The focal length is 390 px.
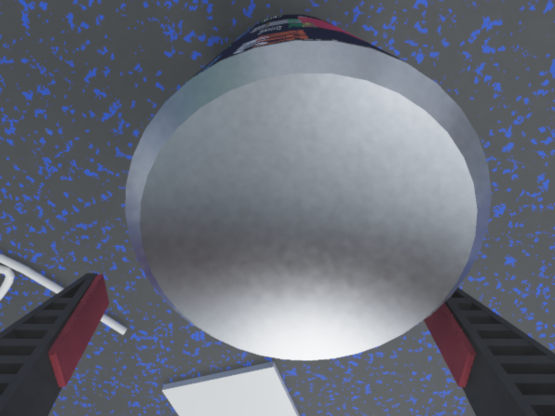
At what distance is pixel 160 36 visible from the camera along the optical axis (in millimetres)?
166

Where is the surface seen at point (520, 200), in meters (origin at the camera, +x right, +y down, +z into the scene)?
(0.121, -0.004, 0.201)

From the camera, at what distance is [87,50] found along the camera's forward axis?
0.169 m

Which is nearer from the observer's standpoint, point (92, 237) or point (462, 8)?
point (462, 8)

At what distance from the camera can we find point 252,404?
10.72 inches

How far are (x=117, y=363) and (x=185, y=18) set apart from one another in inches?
8.68

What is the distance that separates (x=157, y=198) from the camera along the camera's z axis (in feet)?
0.215

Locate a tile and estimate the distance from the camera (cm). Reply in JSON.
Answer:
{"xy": [234, 396], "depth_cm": 26.9}

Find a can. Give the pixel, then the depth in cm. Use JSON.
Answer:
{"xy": [307, 194], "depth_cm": 6.5}

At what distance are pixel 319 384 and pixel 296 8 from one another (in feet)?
0.750

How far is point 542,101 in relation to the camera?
178 millimetres

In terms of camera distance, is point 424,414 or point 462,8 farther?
point 424,414

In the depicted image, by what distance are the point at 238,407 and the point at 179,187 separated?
25.2cm

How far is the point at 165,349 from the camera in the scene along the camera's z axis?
255 millimetres

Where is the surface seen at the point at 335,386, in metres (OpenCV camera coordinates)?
(0.038, 0.119, 0.269)

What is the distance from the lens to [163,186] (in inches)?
2.54

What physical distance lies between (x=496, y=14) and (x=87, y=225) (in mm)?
219

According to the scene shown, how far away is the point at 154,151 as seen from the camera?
0.205 ft
